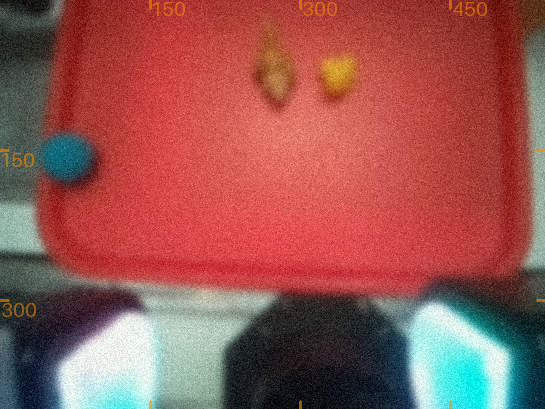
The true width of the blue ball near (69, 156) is 1.8 inches.
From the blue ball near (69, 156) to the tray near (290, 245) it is 8.3 inches.
